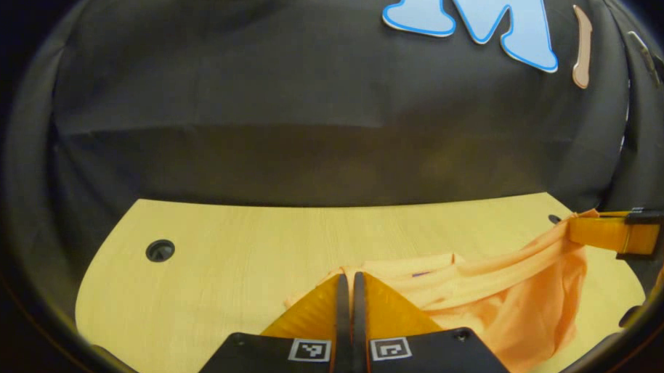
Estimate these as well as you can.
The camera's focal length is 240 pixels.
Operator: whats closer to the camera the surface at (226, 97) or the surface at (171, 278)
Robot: Looks like the surface at (171, 278).
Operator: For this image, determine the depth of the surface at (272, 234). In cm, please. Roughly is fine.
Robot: About 38 centimetres from the camera.
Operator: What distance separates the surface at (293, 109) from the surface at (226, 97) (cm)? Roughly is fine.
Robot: roughly 11 centimetres
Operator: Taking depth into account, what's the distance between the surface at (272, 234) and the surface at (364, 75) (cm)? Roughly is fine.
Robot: The distance is about 33 centimetres.
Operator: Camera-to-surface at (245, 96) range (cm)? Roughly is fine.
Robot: Somewhere near 32 centimetres.
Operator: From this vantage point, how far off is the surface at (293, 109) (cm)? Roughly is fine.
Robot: Estimated at 34 centimetres.
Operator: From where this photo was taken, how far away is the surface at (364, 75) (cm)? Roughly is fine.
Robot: That's 32 centimetres.
